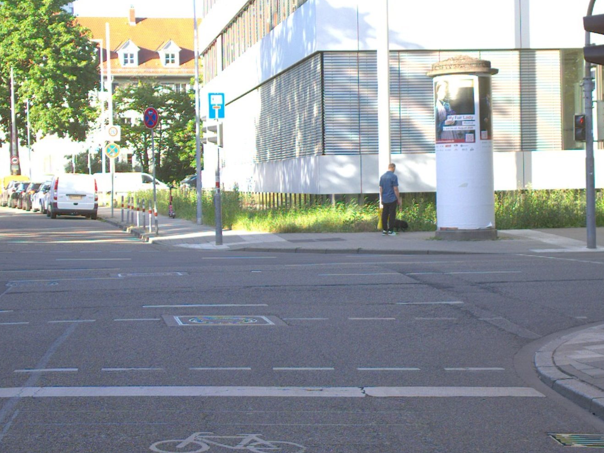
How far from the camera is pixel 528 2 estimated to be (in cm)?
4758

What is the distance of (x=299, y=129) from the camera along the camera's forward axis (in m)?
56.5

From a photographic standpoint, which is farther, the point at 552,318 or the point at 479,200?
the point at 479,200

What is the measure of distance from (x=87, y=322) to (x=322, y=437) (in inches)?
292

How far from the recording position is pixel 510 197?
4201 cm

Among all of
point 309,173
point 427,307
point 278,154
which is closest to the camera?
point 427,307

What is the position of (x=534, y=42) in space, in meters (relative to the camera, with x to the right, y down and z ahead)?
(7.05, -5.53, 47.61)

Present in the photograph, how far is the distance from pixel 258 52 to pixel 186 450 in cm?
6335

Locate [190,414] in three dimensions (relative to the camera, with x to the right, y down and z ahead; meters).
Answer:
(-0.74, 1.24, 10.42)

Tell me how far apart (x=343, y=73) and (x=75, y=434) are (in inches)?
1496

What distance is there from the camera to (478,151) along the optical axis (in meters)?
36.2

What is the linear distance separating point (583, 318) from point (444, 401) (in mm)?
6390

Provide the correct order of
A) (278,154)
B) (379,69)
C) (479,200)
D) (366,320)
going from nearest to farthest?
(366,320), (479,200), (379,69), (278,154)

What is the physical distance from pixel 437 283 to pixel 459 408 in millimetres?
11388

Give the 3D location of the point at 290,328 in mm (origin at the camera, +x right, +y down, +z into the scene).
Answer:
(-116, 1042, 16063)

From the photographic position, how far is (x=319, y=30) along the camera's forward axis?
4931 cm

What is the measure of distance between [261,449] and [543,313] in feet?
29.9

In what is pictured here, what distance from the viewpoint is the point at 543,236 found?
3662cm

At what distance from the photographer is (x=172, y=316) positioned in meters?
17.2

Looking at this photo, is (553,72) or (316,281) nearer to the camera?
(316,281)

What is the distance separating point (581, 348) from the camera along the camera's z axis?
47.4ft

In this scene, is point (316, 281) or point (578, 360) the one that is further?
point (316, 281)

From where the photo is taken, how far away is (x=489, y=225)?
36.2 meters
